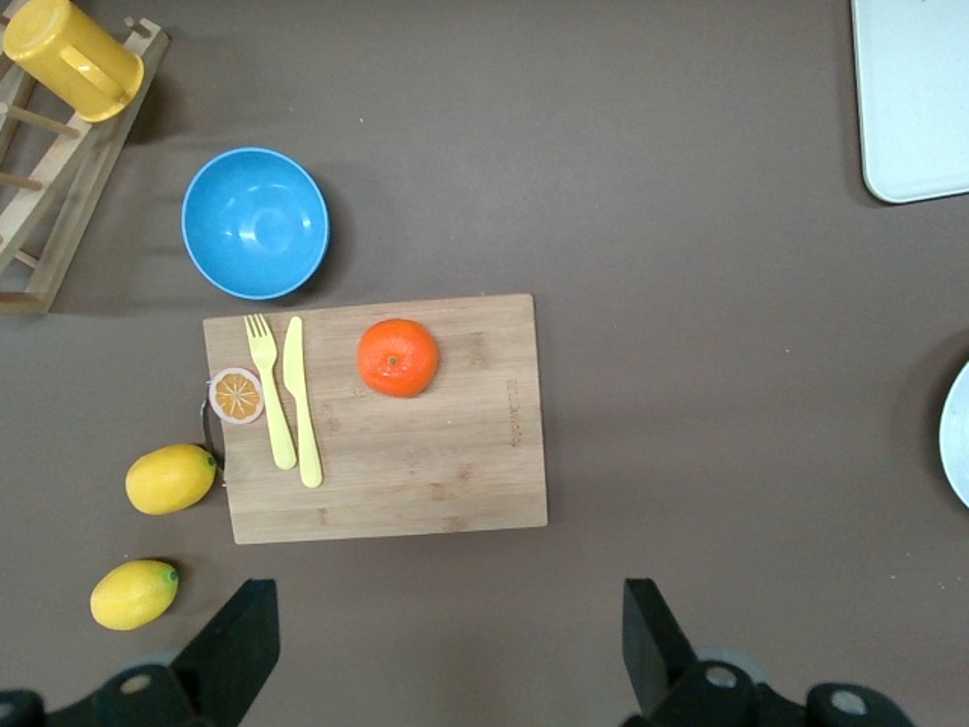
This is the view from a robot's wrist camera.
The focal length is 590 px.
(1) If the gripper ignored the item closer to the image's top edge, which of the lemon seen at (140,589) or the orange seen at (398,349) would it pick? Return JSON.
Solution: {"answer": "the lemon"}
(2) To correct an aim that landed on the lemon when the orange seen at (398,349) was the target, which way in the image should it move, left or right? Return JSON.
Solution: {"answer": "right"}
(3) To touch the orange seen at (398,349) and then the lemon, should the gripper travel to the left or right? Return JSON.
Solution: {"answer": "left"}
